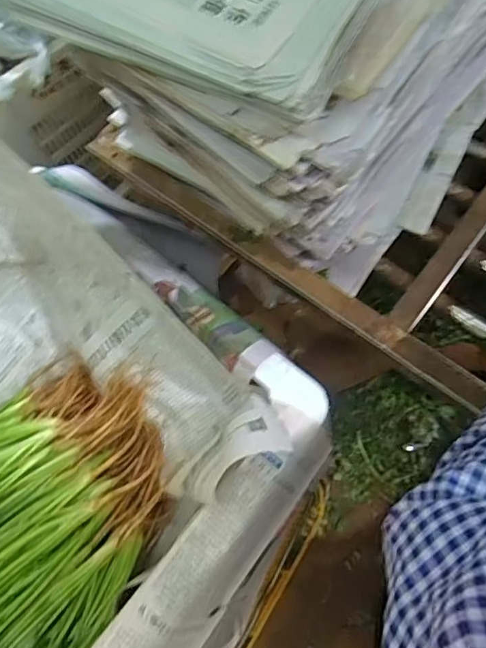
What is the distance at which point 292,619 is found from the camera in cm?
115.0

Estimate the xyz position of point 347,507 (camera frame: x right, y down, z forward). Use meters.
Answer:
(0.230, 0.387, 1.209)

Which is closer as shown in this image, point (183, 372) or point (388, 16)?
point (388, 16)

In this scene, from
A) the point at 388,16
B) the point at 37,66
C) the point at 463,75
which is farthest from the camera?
the point at 37,66

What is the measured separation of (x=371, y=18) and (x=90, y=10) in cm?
19.5

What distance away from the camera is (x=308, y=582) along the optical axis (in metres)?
1.156

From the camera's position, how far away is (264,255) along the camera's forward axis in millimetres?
552

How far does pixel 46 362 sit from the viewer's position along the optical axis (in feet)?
2.160

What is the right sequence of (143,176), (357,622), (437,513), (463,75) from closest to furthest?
(437,513) < (463,75) < (143,176) < (357,622)

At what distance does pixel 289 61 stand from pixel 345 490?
106.7 centimetres

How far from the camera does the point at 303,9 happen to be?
0.311 m

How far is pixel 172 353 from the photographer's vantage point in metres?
0.557

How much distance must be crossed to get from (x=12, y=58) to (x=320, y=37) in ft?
2.264

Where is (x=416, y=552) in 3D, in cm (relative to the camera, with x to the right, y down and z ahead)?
(8.3, 10.5, 26.6)

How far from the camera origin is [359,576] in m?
1.155

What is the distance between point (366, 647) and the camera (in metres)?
1.131

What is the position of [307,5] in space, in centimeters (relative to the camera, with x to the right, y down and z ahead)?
(4.0, -19.9, 31.1)

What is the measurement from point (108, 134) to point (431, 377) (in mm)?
461

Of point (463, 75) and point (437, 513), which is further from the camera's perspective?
point (463, 75)

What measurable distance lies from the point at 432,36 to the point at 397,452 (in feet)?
3.355

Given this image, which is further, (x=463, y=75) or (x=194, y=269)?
(x=194, y=269)

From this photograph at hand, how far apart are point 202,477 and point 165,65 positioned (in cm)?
31.3

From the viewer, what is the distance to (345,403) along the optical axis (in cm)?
128.2
